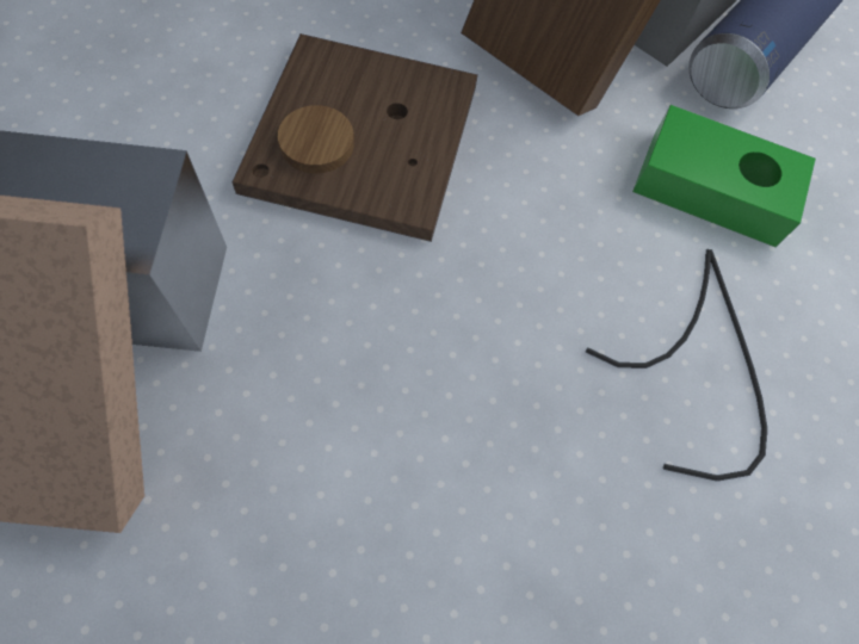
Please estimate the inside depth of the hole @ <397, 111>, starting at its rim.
Approximately 1.1 cm.
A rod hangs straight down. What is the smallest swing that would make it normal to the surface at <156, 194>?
Approximately 0°.
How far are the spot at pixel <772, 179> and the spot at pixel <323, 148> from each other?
Approximately 27.4 cm.
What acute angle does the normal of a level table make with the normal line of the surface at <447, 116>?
Approximately 0°.
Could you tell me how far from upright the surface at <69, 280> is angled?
Approximately 42°.
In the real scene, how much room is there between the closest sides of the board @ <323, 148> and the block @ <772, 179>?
Approximately 11.3 cm.
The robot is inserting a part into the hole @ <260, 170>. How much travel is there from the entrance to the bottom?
Approximately 0.5 cm.
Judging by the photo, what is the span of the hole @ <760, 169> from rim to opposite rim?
Approximately 2.6 cm.
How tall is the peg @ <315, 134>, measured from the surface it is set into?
Approximately 0.8 cm.
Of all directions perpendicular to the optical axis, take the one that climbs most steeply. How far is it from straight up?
Approximately 65°.
